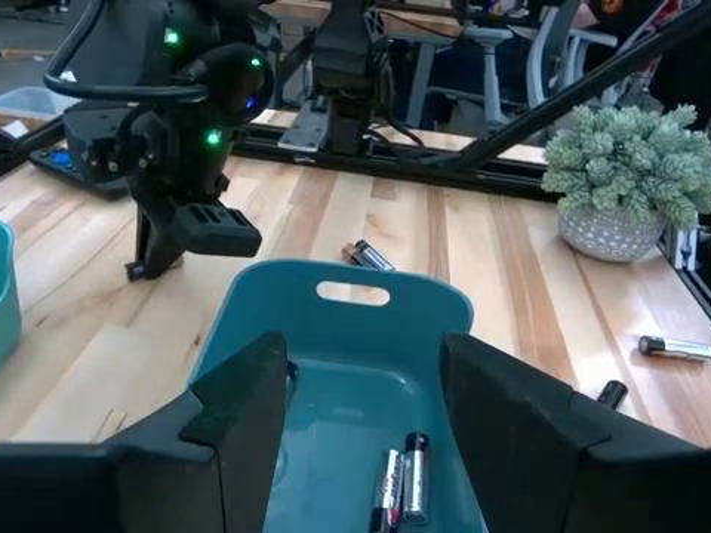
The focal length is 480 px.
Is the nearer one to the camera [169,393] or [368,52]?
[169,393]

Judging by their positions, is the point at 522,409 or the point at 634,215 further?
the point at 634,215

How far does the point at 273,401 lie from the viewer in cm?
8.5

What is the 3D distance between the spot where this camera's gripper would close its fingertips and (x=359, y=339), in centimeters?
22.3

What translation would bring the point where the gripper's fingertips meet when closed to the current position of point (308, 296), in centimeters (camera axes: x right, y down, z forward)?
(-3.4, 0.0, 20.6)

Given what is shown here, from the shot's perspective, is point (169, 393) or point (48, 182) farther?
point (48, 182)

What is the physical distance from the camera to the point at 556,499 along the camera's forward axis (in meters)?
0.065

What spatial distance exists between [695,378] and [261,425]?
0.416 meters

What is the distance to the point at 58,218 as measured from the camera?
451 millimetres

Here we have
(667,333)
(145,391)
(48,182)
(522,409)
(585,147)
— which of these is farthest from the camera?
(48,182)

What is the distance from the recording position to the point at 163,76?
255 mm

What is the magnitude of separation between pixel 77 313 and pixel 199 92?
7.84 inches

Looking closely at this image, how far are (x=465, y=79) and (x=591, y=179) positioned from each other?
6.516 feet

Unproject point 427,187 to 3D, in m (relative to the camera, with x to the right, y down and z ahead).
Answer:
(0.087, -0.097, 0.599)

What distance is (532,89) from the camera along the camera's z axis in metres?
2.099

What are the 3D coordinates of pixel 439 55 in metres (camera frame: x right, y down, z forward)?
(0.376, -0.964, 2.225)

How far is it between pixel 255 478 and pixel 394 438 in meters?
0.238

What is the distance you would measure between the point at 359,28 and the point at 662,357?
16.49 inches

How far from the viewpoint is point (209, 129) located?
312 mm

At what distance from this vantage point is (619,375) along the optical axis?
14.72 inches

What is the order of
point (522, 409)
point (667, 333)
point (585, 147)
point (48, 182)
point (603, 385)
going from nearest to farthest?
point (522, 409) < point (603, 385) < point (667, 333) < point (585, 147) < point (48, 182)

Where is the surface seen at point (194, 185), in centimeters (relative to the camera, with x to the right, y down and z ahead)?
(-11.6, -5.8, 33.6)

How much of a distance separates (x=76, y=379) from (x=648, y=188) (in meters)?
0.483

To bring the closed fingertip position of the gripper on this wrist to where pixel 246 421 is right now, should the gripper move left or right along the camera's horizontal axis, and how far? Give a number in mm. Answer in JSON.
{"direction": "left", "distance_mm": 18}

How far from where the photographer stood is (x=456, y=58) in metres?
2.224

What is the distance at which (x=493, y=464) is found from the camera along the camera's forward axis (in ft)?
0.269

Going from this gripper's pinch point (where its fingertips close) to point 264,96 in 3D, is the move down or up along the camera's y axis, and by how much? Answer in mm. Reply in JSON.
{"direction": "up", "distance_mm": 131}
